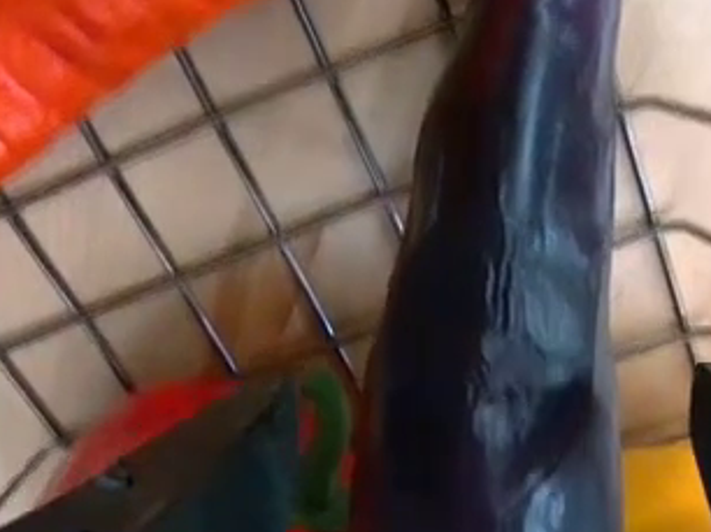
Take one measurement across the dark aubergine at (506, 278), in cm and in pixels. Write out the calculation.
Physical size ≈ 3.3 cm
Endpoints: (392, 275), (606, 281)
Size in pixels = √((606 − 392)² + (281 − 275)²) = 214 px
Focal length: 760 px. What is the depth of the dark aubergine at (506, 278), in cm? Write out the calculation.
Depth = focal length × physical size / size in pixels = 760 × 3.3 / 214 = 11.7 cm
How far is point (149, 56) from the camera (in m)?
0.121
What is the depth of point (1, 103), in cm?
12.4
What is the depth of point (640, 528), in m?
0.166
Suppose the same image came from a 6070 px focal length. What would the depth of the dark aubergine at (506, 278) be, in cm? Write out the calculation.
Depth = focal length × physical size / size in pixels = 6070 × 3.3 / 214 = 93.6 cm
